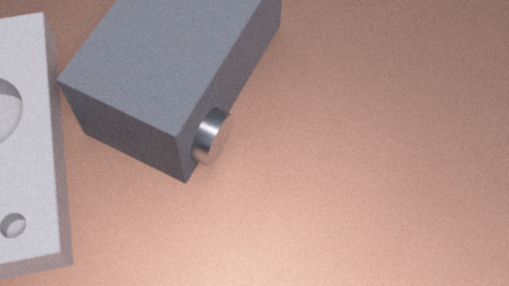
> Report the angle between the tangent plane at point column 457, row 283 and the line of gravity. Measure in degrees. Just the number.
90
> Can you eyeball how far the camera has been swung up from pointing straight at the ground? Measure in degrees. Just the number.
25
